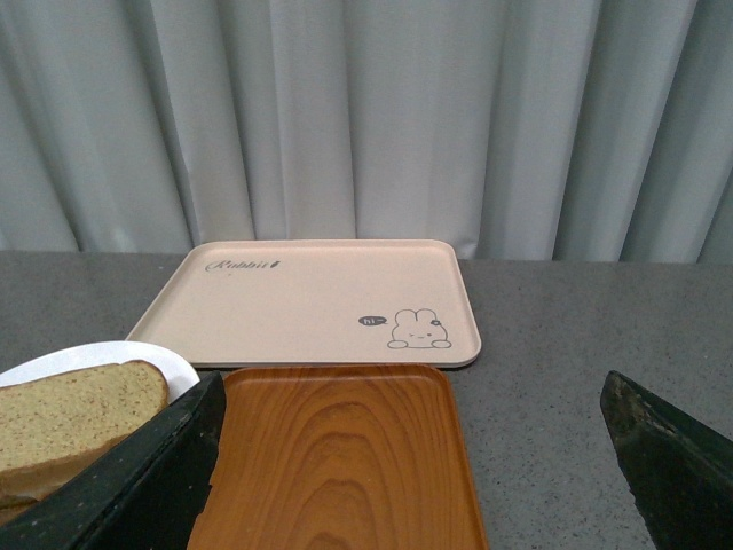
pixel (443,60) z distance from camera: 0.532 m
larger camera distance pixel (459,235) or pixel (434,344): pixel (459,235)
pixel (669,457) range from camera: 0.079 m
pixel (273,529) depth (from camera): 0.318 m
camera range to pixel (706,261): 0.666 m
